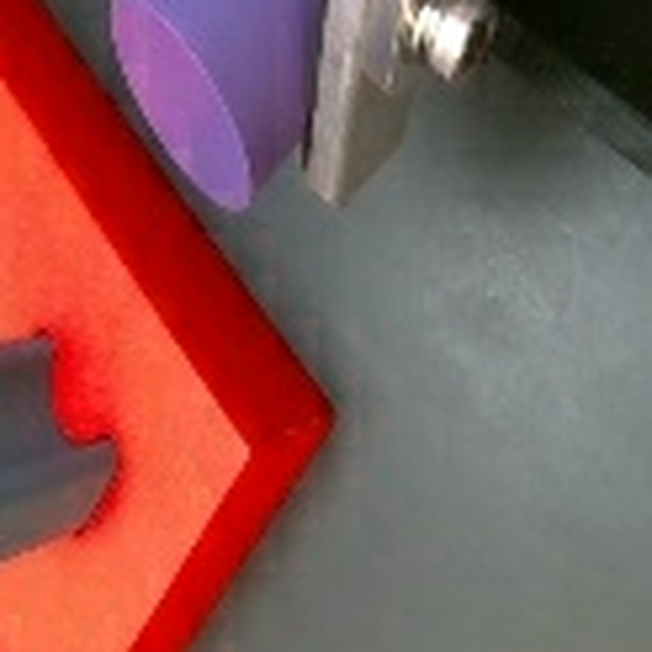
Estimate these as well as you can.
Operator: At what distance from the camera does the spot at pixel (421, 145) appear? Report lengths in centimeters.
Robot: I'd estimate 23.4 cm.
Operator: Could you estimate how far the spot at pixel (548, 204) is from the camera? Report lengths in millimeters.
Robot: About 220 mm from the camera.
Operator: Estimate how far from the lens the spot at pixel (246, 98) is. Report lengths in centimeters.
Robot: Roughly 12.9 cm from the viewpoint.
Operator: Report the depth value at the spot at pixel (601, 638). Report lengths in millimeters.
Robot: That's 221 mm.
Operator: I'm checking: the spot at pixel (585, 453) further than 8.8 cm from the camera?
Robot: yep
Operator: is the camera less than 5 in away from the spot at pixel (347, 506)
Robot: nope
